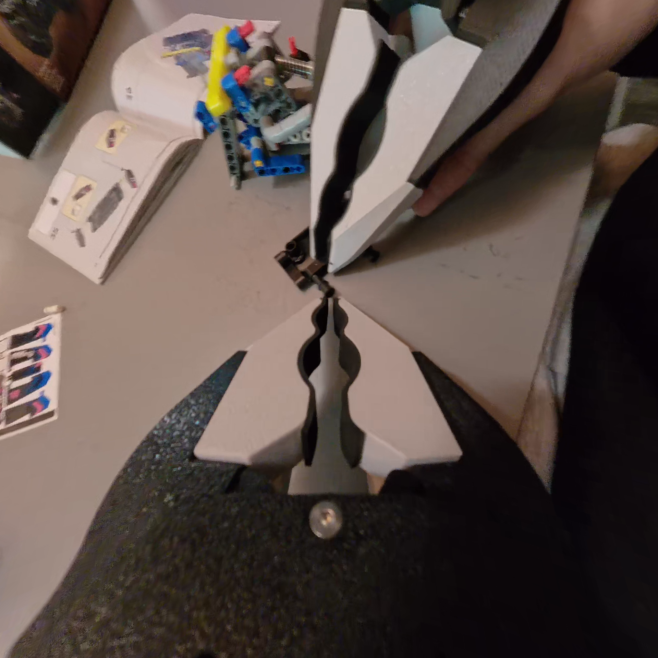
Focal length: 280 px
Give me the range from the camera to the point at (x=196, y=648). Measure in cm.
3.7 cm

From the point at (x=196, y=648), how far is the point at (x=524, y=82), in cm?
15.2 cm

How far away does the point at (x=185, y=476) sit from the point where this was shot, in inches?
2.4 in

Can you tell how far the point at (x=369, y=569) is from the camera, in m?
0.044 m

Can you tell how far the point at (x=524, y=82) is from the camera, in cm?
8.7 cm

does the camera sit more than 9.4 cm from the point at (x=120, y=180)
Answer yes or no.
Yes

